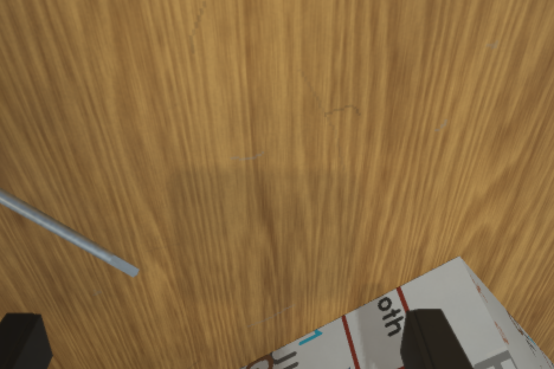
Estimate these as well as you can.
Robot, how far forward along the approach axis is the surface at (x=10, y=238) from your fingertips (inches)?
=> 1.5 inches
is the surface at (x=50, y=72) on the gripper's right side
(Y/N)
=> N
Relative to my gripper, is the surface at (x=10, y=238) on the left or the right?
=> left
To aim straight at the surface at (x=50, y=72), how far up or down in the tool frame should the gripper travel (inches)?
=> 2.0 inches up
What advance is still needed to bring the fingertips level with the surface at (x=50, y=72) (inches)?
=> 1.1 inches
